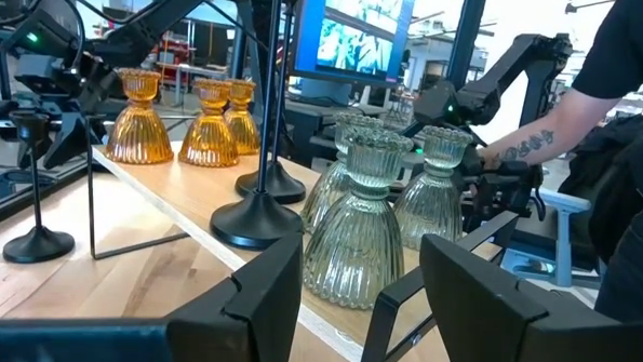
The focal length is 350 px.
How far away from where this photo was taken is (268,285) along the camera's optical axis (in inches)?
2.78

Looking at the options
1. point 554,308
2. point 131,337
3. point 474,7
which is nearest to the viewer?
point 131,337

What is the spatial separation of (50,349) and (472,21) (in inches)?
31.58

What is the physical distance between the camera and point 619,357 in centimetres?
4.0

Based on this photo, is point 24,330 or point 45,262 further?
point 45,262

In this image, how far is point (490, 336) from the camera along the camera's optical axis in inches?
2.64

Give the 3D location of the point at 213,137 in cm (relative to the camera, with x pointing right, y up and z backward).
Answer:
(-14.2, 5.7, -46.6)

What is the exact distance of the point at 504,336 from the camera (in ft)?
0.206

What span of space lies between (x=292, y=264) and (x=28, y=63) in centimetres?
53.4

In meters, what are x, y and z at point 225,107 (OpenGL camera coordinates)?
(-0.132, 0.101, -0.487)

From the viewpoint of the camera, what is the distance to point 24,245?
49.0 cm

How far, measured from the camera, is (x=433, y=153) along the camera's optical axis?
28.8cm

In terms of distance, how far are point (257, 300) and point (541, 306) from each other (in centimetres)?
5.2

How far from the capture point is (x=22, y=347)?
36 mm

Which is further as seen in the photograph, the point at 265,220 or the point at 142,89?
the point at 142,89

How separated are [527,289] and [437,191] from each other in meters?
0.231

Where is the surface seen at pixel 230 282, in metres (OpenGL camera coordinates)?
(-0.019, -0.021, -0.072)

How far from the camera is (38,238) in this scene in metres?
0.500

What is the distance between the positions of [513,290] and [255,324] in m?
0.050

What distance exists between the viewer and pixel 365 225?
225 millimetres

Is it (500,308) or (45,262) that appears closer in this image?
(500,308)

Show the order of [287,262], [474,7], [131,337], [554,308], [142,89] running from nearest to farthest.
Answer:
1. [131,337]
2. [554,308]
3. [287,262]
4. [142,89]
5. [474,7]
